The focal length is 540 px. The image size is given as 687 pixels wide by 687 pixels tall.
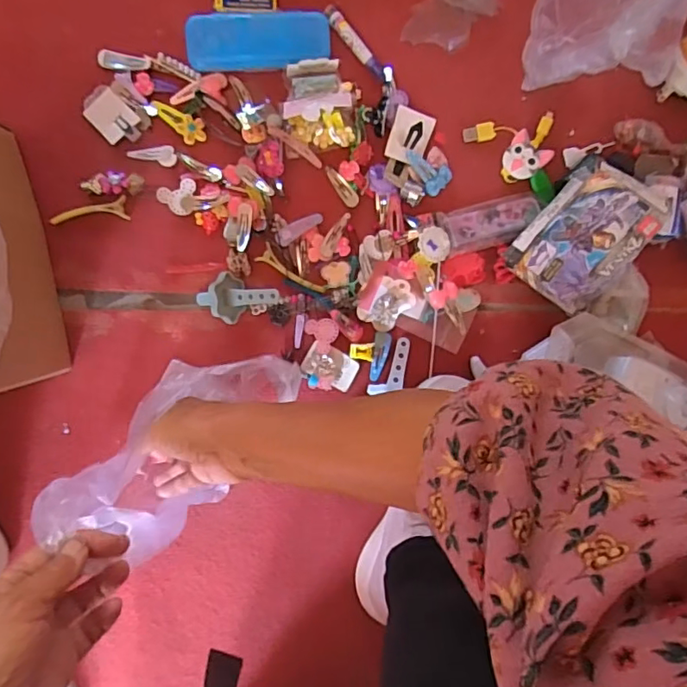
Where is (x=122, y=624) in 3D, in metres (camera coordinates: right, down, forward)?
(-0.222, 0.282, 0.546)

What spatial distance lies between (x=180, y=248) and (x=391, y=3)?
0.322 metres

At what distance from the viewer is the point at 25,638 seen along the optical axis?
10.21 inches

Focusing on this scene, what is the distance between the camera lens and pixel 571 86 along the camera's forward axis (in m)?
0.529

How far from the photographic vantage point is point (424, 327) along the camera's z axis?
54.6 cm

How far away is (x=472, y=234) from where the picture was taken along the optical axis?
0.540 m

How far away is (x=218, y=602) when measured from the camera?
1.828 feet

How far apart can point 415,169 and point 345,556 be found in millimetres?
395

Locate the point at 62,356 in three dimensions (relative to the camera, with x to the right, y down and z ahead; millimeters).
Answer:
(-275, 13, 531)

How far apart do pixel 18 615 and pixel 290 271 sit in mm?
353

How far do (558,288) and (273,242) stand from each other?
0.921 feet

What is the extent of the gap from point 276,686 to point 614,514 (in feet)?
1.726

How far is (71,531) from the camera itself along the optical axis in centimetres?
31.8

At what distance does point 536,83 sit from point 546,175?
90 mm

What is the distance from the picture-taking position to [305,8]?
1.740 ft

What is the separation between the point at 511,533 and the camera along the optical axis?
19.1cm

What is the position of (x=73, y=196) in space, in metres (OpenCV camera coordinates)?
(-0.259, -0.141, 0.522)

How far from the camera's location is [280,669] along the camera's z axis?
1.853 feet
